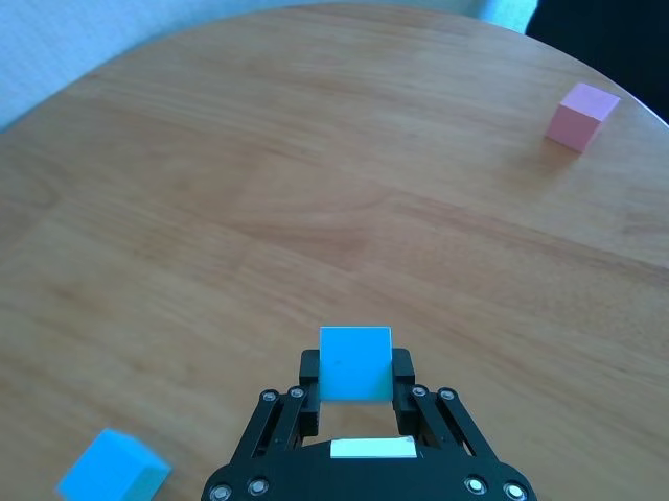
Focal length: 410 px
Input: Is the pink block more than 2 cm wide, edge to edge? (Y/N)
Output: Y.
Input: How wide is the light blue cube @ [356, 354], so I know how far to open the claw? Answer in a sentence.
Output: The real-world width of the light blue cube @ [356, 354] is close to 2.9 cm.
Input: Which one is more in the foreground, the light blue cube @ [356, 354] or the pink block? Answer in a sentence.
Output: Comparing the light blue cube @ [356, 354] with the pink block, the nearer to the camera is the light blue cube.
